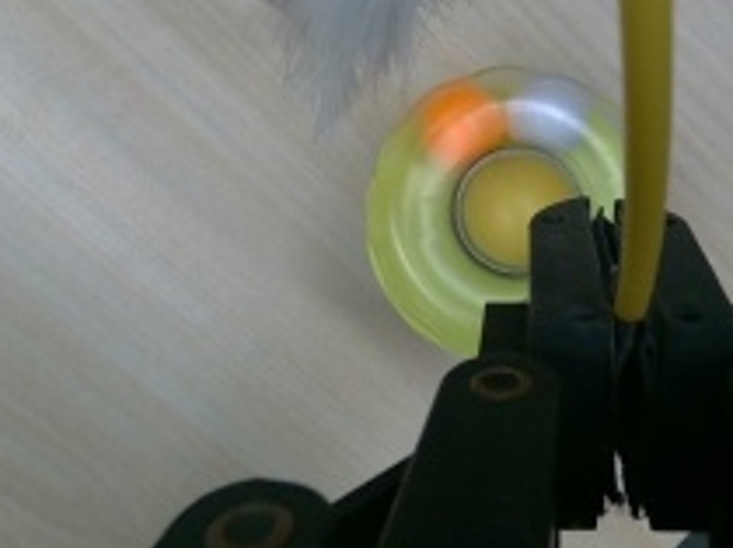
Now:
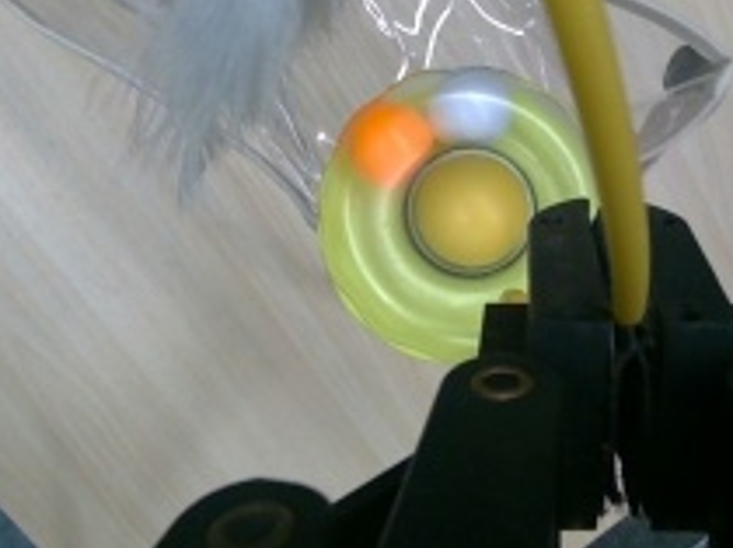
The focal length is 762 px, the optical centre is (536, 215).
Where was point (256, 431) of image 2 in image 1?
[173, 300]
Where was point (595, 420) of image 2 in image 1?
on the gripper
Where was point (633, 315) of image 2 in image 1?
on the gripper
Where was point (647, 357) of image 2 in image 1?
on the gripper
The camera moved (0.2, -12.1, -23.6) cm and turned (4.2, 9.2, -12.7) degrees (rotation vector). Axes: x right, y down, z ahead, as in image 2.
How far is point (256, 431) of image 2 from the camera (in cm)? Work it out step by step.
In image 1: (173, 300)
Lens distortion: small
Corrected for the turn = (173, 300) rotated by (-4.2, -9.2, 12.7) degrees = (-12, 262)
Disparity in x = -12 - 256 = -268 px
Pixels from centre = -12 - 536 = -548 px
Depth = (focal length * move right - pixels from centre * move ahead) / disparity = (762 * 0.2 - (-548) * (-23.6)) / (-268) = (152.4 - 12932.8) / (-268) = -12780.4 / (-268) = 47.7 cm
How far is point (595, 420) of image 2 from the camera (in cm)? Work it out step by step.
In image 1: it moves with the camera, so can't triangulate
Estimated depth ≈ 8.3 cm
